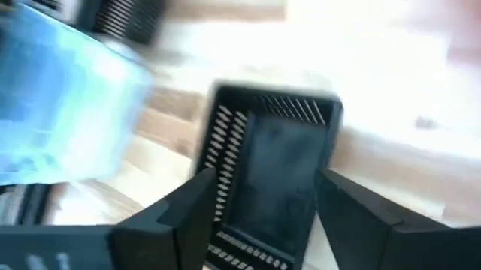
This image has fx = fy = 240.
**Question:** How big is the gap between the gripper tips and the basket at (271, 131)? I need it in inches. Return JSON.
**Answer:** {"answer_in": 5.8}

